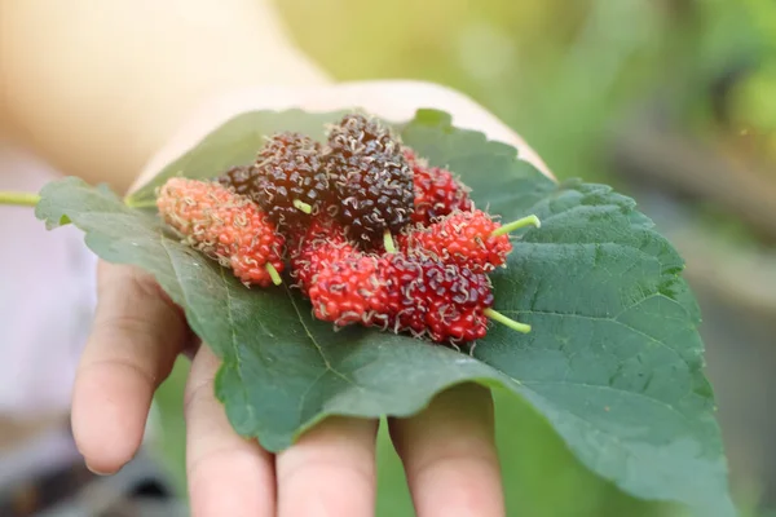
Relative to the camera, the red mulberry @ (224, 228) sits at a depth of 22.2 cm.
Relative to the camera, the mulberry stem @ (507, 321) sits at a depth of 21.0 cm.
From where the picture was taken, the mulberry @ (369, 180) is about 22.5 cm away.
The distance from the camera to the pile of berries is 22.7 cm.
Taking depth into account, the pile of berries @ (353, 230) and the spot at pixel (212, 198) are 2.8 cm apart.
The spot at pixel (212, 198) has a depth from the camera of 22.6 cm.
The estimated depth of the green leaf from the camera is 22.1 cm.
